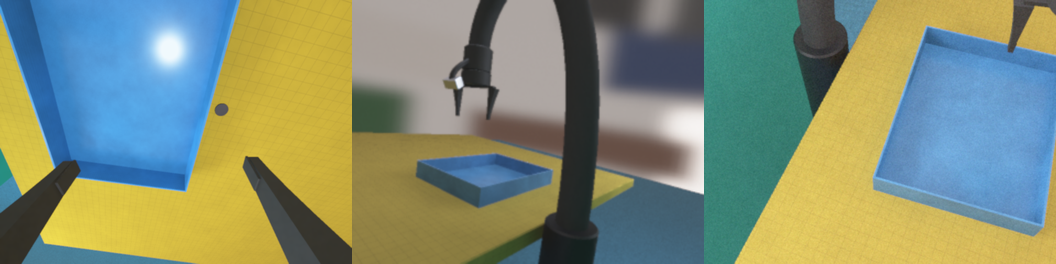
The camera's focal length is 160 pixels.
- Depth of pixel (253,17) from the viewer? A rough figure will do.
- 0.18 m
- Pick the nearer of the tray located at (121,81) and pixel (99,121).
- The tray located at (121,81)
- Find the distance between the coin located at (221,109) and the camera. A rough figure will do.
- 0.24 m
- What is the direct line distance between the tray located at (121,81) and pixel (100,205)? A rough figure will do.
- 0.31 m
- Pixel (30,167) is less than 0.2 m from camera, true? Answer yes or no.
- No
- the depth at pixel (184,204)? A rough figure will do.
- 0.36 m
